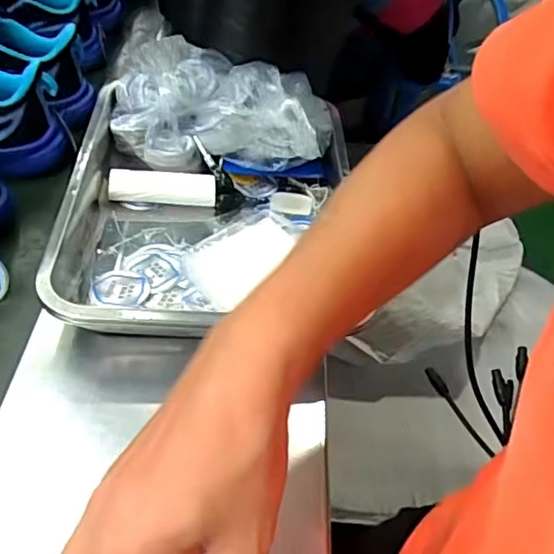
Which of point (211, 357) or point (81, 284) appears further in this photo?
point (81, 284)

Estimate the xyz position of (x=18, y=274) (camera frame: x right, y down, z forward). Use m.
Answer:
(-0.242, -0.003, 0.540)

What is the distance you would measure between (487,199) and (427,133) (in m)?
0.05

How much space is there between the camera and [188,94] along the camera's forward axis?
0.61 m

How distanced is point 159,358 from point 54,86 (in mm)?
329

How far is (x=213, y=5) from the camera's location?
26.97 inches

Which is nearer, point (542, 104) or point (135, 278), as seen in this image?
point (542, 104)

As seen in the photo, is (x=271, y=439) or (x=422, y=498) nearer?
(x=271, y=439)

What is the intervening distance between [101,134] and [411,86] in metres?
0.80

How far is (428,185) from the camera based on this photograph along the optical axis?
29.2 centimetres

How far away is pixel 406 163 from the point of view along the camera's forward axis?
0.962ft

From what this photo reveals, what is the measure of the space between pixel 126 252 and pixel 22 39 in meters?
0.37

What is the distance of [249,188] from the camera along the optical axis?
0.62 metres

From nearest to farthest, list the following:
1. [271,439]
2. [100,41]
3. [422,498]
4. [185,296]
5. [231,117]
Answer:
[271,439] → [185,296] → [231,117] → [100,41] → [422,498]

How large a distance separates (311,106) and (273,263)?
189 millimetres

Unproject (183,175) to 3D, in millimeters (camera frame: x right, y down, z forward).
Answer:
(-96, -105, 591)

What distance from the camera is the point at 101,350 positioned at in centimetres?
48.3

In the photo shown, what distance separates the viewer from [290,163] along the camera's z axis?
0.61m

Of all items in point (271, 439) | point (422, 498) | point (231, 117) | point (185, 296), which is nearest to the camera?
point (271, 439)

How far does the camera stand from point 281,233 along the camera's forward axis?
0.53 m

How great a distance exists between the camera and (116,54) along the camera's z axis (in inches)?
35.05

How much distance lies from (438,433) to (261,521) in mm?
922

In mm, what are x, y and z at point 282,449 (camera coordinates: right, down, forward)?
(2, 63, 210)
